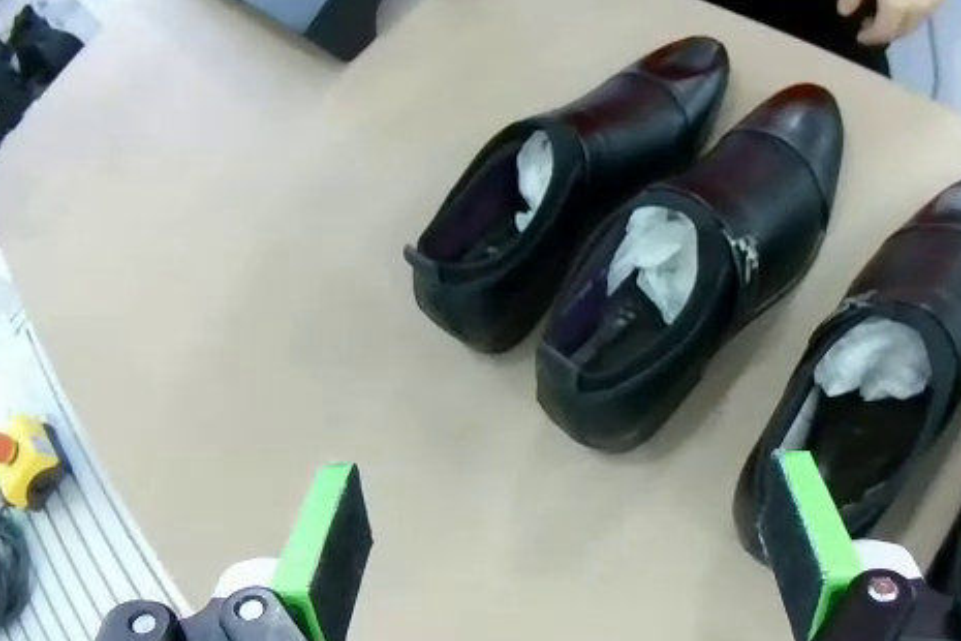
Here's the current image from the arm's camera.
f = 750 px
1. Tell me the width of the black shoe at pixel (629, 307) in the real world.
9.4 centimeters
